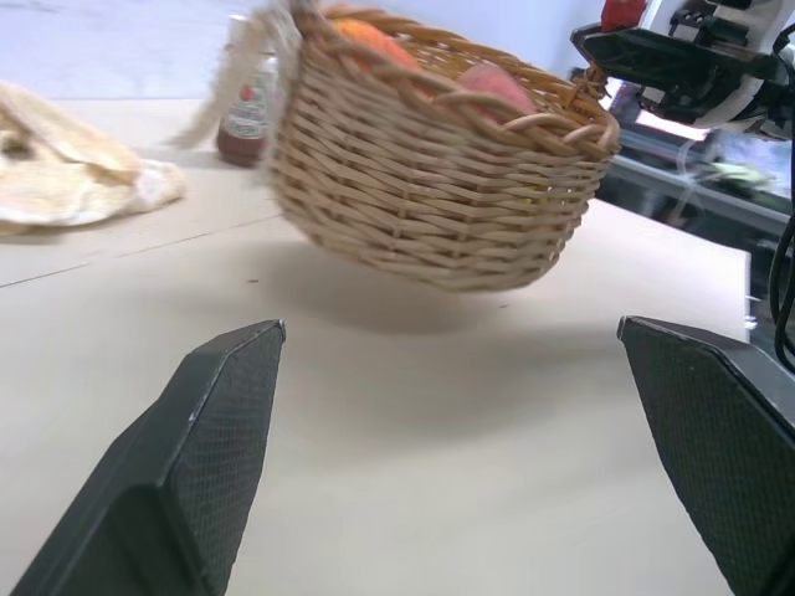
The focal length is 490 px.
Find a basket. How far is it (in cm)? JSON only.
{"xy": [420, 179], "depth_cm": 22.6}
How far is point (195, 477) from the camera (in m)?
0.061
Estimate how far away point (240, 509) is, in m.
0.075
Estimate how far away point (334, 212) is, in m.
0.247
